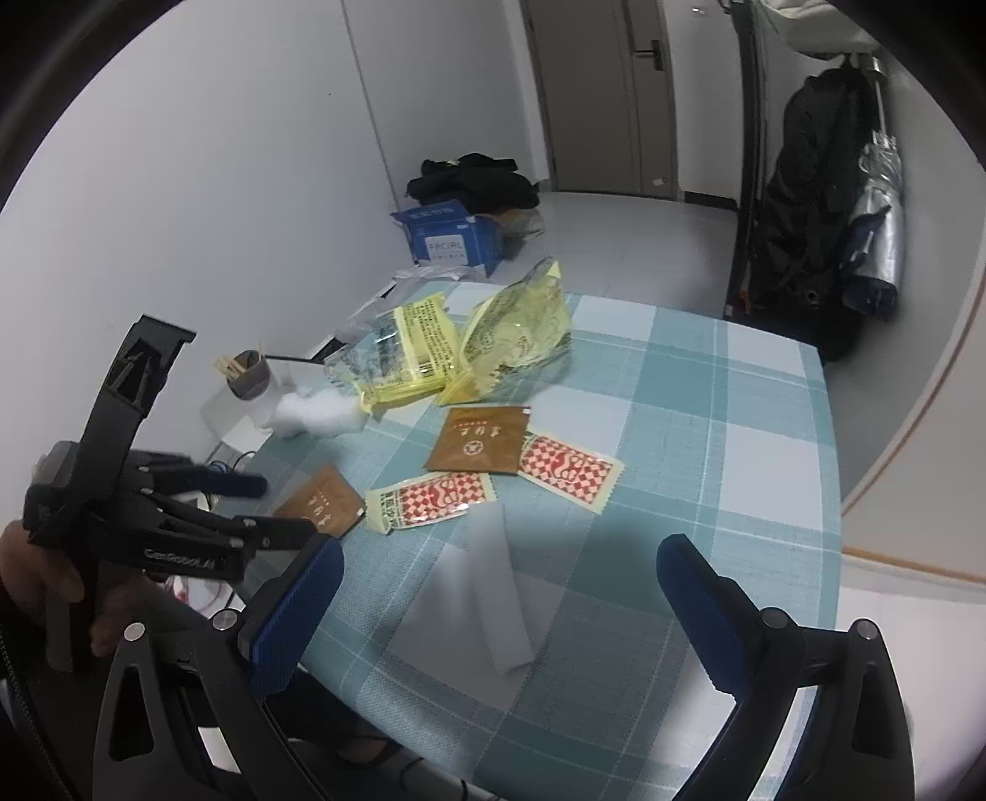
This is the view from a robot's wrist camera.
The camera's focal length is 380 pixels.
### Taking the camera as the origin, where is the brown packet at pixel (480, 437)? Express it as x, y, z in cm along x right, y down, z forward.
[-1.5, 0.7, 23.7]

